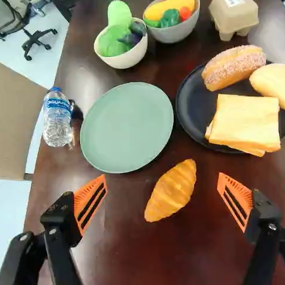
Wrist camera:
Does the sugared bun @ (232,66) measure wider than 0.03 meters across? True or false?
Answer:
true
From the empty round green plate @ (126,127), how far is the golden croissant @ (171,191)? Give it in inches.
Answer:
around 8.1 inches
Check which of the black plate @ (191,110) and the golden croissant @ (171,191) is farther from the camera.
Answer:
the black plate
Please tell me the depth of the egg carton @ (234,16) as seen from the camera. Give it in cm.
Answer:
around 34.0 centimeters
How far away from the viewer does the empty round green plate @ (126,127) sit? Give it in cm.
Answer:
around 37.1 centimeters
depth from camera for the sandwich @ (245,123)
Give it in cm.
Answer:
around 25.9 centimeters
